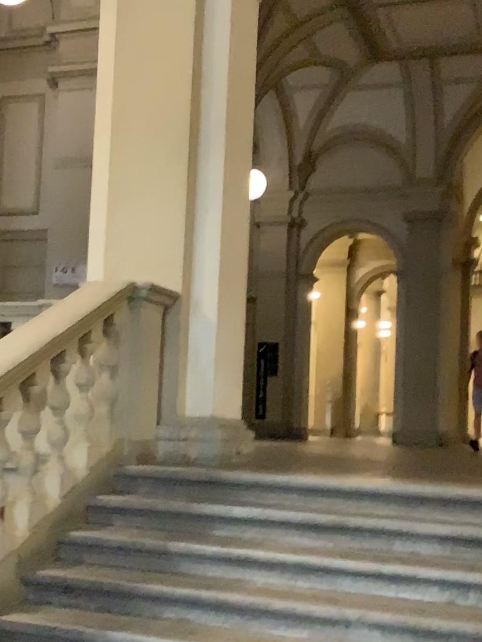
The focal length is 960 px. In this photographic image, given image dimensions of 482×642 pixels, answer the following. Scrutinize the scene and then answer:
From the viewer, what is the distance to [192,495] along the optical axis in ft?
16.3

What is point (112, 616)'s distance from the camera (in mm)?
3972

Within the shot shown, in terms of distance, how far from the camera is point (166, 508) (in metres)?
4.84

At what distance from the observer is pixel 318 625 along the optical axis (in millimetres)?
3865

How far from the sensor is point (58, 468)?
472 cm

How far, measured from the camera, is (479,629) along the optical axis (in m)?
3.75

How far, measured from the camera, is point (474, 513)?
14.9 ft

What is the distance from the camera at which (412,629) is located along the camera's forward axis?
3793 millimetres
